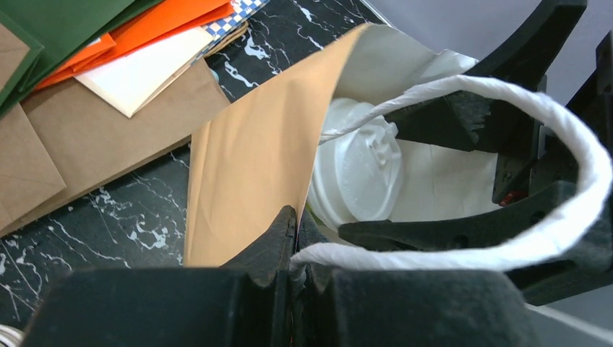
Prompt: How far away does point (469, 97) sit from the point where this was shot? A rough figure will do. Answer in a sentence.
Response: The photo places point (469, 97) at a depth of 17 cm.

Prompt: How far would I have to move to get from point (469, 97) to point (481, 16) in a straight line? A rough figure will do. Answer in a sentence.
Response: The distance separating point (469, 97) and point (481, 16) is roughly 47 cm.

Prompt: How far are point (53, 253) and point (121, 223) from each other? A rough figure will do. Answer in a sentence.
Response: Point (121, 223) lies at a distance from point (53, 253) of about 7 cm.

Prompt: Give me the range from the camera to point (593, 45). A rough figure will do. Answer in a sentence.
Response: Point (593, 45) sits 46 cm from the camera.

